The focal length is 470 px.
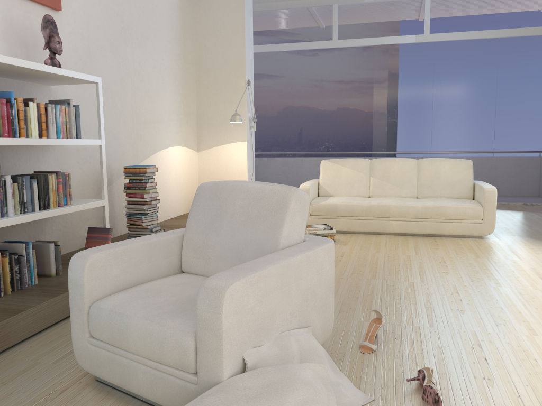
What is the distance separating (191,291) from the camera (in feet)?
6.87

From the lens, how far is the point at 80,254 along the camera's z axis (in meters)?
2.10

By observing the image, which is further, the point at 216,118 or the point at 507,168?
the point at 507,168

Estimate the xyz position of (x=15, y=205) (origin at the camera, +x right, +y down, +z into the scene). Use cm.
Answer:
(-156, 1, 286)

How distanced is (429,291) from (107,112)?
322 centimetres

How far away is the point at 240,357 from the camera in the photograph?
167 cm

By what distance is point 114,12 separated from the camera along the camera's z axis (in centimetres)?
447

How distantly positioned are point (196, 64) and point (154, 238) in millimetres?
4435

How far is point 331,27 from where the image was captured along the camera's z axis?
1429 cm

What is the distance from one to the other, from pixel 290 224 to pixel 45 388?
4.22 feet

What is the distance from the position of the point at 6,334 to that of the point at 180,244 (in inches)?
39.1

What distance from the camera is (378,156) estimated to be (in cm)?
836

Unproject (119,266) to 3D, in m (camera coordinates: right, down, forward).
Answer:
(-0.70, 0.29, 2.17)

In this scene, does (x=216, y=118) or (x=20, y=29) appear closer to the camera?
(x=20, y=29)

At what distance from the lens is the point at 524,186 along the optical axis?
7821mm

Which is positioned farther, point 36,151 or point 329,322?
point 36,151

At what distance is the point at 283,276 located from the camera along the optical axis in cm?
188

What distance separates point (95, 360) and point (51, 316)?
854mm

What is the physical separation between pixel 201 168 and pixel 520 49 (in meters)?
5.49

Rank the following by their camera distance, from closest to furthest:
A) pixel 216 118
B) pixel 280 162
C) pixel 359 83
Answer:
pixel 216 118, pixel 280 162, pixel 359 83

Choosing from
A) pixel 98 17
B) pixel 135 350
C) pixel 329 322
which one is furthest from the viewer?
pixel 98 17

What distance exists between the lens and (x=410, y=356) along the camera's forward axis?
2307 mm

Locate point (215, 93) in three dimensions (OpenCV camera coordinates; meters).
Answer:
(-0.75, -1.46, 6.27)
